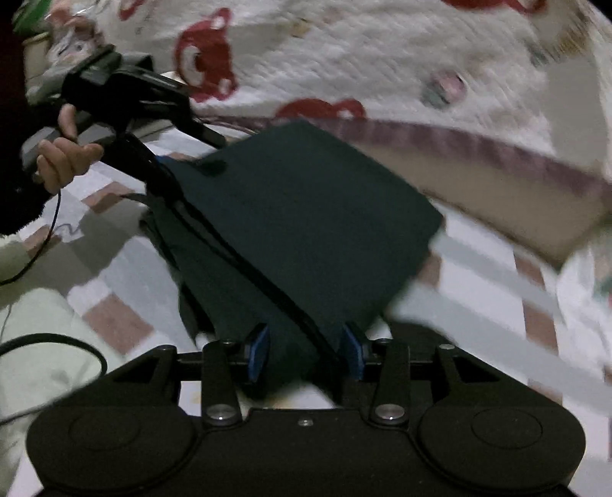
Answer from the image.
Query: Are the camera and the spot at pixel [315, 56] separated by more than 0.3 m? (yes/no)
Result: Yes.
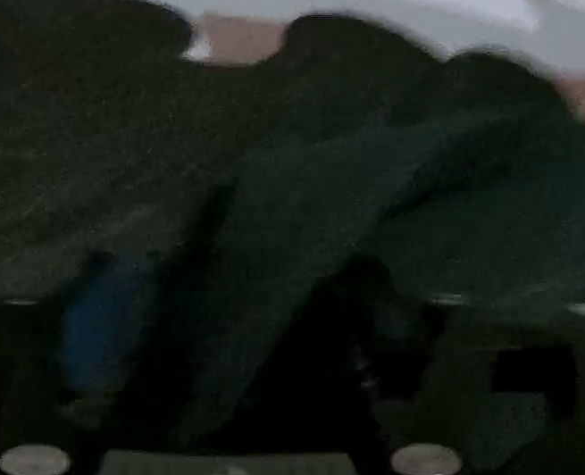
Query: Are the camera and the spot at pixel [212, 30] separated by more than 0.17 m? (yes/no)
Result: Yes.
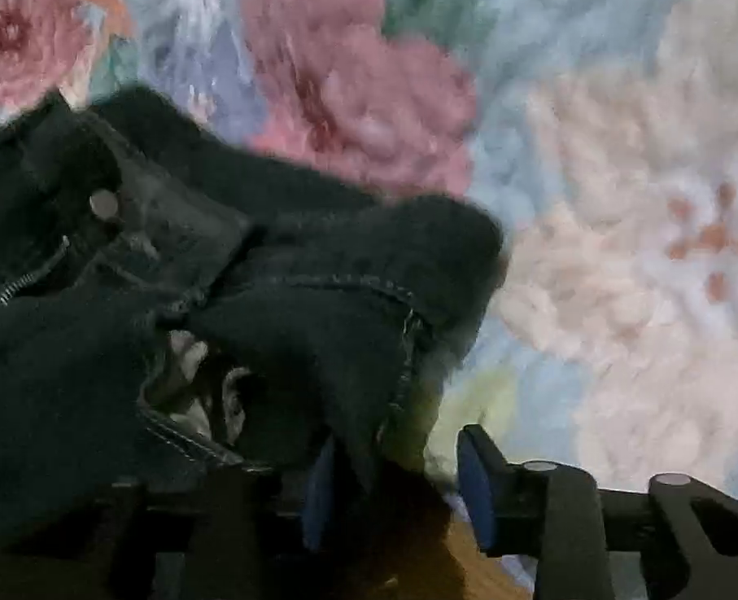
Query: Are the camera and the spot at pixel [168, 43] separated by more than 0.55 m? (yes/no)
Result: No.
